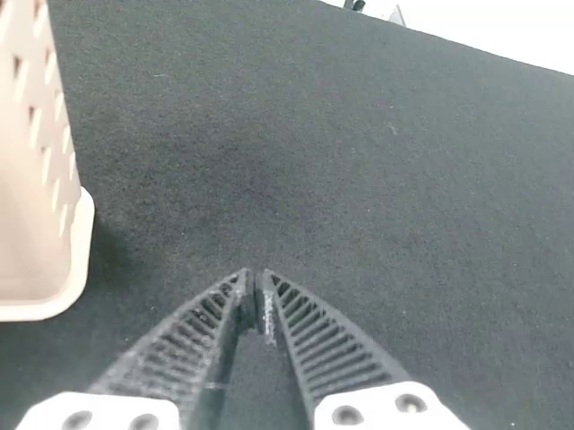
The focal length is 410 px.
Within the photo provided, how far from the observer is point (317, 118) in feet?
0.877

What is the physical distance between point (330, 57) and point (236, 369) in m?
0.232

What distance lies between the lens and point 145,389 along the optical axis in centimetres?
8.1

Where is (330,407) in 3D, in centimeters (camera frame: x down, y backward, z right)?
(3.6, -7.4, 0.9)

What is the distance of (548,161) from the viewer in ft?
0.971

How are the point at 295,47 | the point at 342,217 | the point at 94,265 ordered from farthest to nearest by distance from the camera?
the point at 295,47 → the point at 342,217 → the point at 94,265

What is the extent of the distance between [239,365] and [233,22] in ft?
0.798

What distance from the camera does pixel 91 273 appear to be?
7.13 inches

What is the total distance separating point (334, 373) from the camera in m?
0.085

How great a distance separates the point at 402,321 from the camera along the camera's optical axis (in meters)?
0.201

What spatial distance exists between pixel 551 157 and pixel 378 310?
0.653ft

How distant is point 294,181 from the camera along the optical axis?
23.4 cm

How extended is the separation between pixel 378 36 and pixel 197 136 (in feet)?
0.627

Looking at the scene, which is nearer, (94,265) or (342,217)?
(94,265)

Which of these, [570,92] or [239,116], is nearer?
[239,116]

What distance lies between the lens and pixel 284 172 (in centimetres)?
23.7

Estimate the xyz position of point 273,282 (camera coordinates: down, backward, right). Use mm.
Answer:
(23, -125, -3)

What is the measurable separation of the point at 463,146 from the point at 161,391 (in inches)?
10.43

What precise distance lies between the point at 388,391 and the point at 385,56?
29.7cm

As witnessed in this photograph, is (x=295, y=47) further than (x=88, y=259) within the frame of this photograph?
Yes

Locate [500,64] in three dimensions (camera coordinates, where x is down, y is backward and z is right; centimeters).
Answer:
(-12.6, -35.5, 19.0)

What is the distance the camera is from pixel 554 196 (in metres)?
0.277

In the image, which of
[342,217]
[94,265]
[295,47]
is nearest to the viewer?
[94,265]
